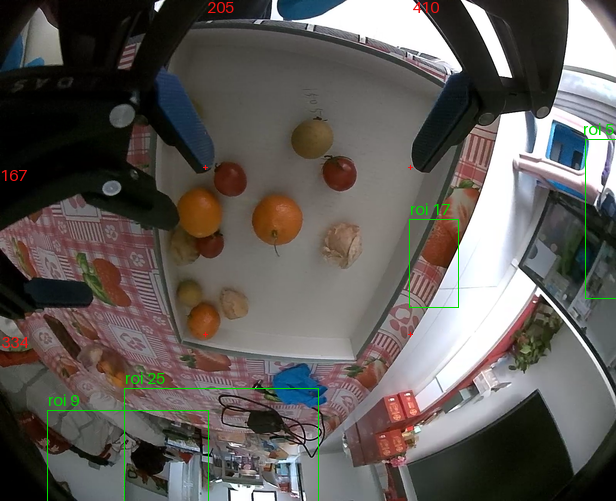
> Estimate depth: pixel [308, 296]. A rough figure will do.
About 234 mm.
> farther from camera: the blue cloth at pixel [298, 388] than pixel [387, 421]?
No.
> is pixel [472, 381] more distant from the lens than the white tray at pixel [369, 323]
Yes.
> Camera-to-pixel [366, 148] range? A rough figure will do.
About 167 mm.
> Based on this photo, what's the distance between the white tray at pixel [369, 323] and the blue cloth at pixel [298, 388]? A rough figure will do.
About 192 mm.
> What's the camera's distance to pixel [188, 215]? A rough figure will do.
About 147 mm.
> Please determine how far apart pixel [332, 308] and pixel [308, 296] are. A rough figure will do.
About 34 mm.
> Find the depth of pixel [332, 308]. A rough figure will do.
About 248 mm.
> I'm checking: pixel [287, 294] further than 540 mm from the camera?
No.
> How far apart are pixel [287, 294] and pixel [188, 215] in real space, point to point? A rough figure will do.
About 125 mm.
